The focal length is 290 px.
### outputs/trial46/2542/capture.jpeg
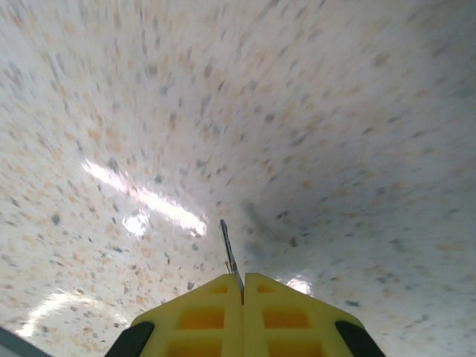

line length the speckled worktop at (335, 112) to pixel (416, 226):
51 mm
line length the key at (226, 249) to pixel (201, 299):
41 mm
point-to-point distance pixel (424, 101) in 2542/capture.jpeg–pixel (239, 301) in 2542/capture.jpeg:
87 mm
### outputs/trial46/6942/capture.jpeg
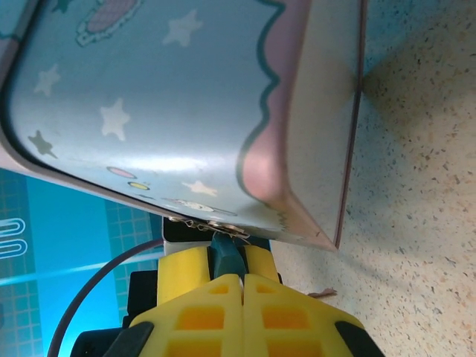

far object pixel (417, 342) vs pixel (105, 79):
Pixel (417, 342)
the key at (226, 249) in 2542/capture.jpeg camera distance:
114 mm
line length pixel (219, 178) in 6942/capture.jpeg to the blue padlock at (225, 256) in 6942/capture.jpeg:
50 mm
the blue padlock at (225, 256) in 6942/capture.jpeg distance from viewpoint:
103 mm
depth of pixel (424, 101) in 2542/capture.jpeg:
96 mm
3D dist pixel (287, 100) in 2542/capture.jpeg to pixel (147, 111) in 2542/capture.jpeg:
51 mm
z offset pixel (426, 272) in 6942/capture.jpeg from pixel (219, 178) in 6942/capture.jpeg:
107 mm
